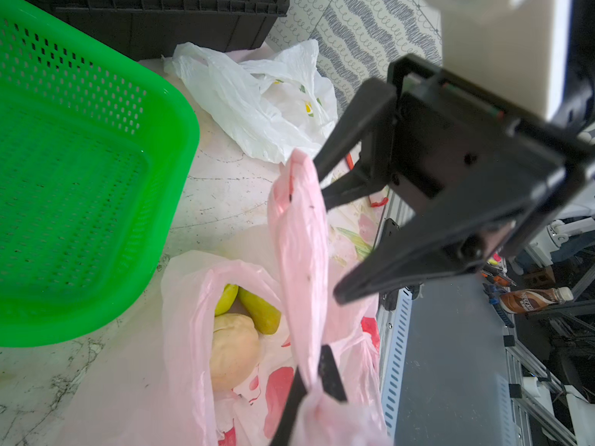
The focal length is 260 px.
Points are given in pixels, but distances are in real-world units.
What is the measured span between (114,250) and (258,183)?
21.9 centimetres

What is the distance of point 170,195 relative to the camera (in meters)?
0.268

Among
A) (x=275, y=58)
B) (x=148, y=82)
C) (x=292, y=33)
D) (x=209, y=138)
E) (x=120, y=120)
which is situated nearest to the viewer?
(x=148, y=82)

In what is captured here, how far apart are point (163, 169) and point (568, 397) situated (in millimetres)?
1207

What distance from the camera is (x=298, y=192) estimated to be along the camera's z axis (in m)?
0.101

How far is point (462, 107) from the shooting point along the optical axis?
0.107 meters

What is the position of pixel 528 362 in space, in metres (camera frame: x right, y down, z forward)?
(0.677, 0.380, 0.711)

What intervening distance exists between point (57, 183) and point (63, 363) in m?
0.173

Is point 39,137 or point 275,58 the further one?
point 275,58

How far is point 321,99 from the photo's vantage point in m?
0.551

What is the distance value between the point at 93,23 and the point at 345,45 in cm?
49.0

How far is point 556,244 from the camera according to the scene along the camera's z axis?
1.097 meters

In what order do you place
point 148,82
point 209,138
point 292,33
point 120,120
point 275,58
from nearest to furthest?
1. point 148,82
2. point 120,120
3. point 209,138
4. point 275,58
5. point 292,33

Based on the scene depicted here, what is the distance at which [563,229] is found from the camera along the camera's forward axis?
41.62 inches

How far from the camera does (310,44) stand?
0.507m

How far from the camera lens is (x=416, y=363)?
49.5 centimetres

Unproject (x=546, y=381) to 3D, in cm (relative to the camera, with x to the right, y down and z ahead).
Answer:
(74.7, 44.5, 72.7)

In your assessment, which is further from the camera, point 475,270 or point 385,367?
point 385,367

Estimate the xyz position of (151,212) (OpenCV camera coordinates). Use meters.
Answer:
(-0.146, -0.010, 0.272)

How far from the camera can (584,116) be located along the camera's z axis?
0.372 feet

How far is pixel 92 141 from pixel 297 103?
0.326 metres

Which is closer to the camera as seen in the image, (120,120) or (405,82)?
(405,82)

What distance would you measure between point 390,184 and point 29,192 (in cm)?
35.7
